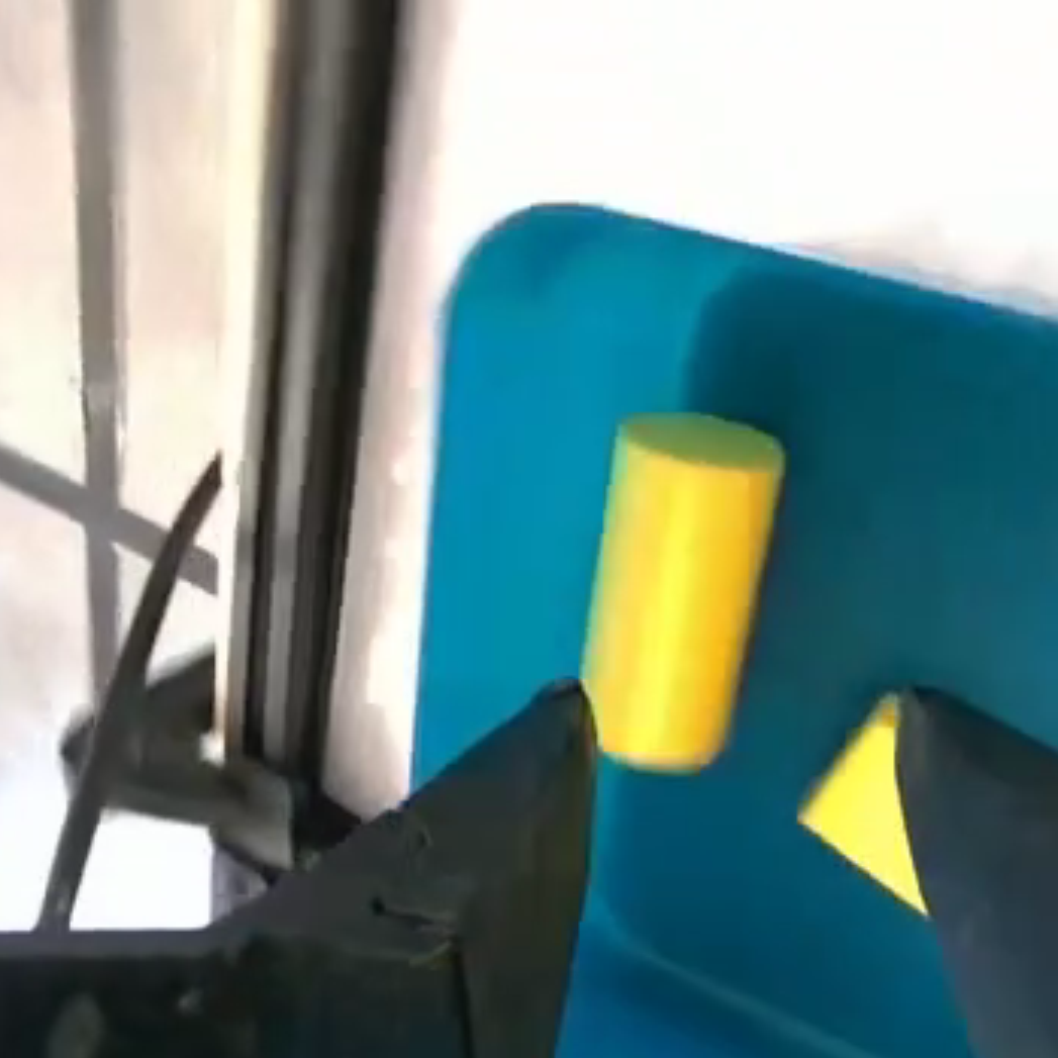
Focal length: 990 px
(1) Could a parallel gripper set to 0.018 metres close around the yellow block at pixel (695, 465)?
Solution: No
(2) the depth at the yellow block at pixel (695, 465) in m?
Solution: Roughly 0.171 metres
(3) Measure the yellow block at pixel (695, 465) for me, longest side. Measure in m.
Solution: Roughly 0.071 metres
